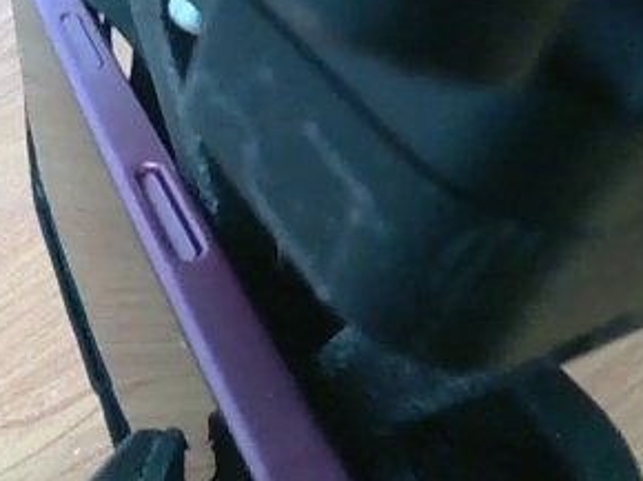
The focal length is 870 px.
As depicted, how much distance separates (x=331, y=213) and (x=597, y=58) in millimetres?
12

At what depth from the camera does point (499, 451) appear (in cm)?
8.5

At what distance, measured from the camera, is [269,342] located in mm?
83

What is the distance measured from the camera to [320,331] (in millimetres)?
83

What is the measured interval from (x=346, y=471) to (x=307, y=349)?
0.013 metres

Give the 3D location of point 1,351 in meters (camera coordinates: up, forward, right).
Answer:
(-0.033, 0.256, -0.095)

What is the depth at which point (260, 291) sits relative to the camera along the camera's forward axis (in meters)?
0.088

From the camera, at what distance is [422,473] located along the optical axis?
0.077 meters

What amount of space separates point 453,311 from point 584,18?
0.012 meters

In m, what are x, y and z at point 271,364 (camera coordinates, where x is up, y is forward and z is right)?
(-0.011, 0.080, -0.005)

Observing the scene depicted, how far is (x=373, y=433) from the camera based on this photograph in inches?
3.10

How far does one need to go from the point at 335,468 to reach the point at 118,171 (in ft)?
0.133

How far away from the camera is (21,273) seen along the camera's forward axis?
0.898ft

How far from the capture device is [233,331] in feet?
0.270

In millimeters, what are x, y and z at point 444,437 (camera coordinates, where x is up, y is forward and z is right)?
(-18, 83, 11)

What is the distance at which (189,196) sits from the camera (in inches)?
3.66
